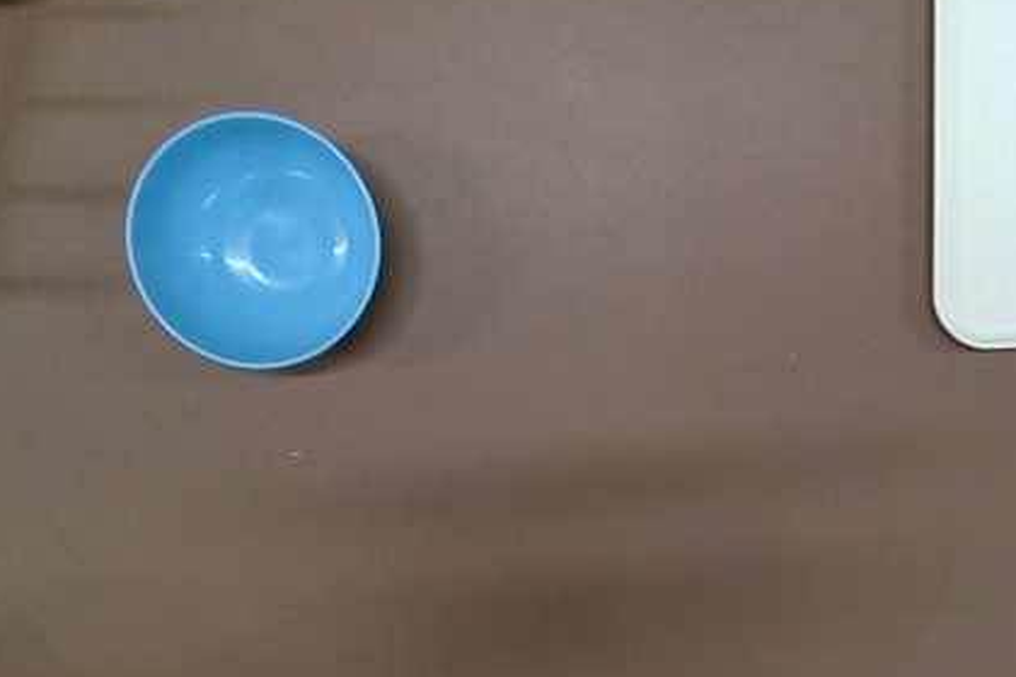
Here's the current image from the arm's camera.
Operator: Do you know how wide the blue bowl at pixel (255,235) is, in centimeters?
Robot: It measures about 13cm.
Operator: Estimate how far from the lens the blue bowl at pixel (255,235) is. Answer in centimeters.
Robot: 53cm, roughly.
